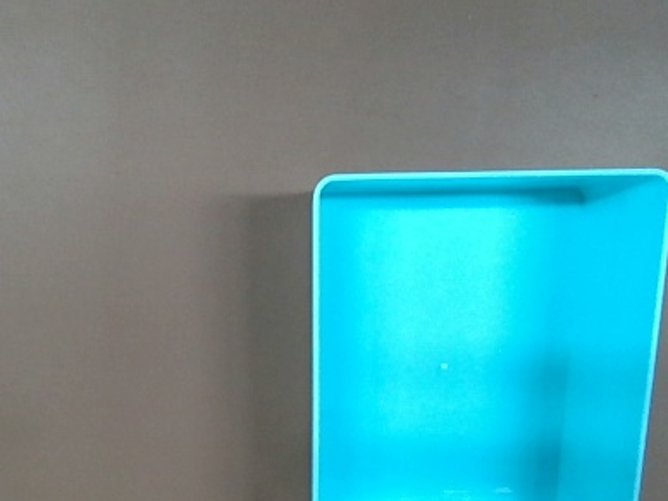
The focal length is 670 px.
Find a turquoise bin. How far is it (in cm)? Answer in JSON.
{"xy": [488, 303], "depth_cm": 55.7}
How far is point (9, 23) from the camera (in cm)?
51.4
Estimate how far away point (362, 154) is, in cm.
53.4
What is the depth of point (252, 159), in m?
0.535
